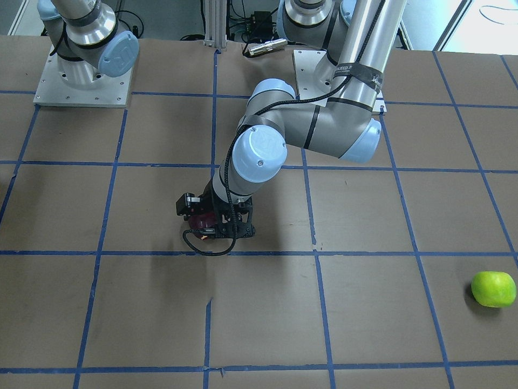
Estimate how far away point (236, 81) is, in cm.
112.8
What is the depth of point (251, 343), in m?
0.764
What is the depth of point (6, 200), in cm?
89.5
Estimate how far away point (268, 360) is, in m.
0.746
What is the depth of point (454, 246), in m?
0.890
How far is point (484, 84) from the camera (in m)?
1.164
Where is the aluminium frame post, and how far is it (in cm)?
(215, 11), 108.9 cm
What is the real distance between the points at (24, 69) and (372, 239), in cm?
108.5
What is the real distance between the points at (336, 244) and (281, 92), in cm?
41.1
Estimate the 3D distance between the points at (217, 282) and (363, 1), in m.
0.595
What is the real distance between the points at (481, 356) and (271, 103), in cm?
67.2
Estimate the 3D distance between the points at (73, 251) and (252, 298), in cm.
41.2
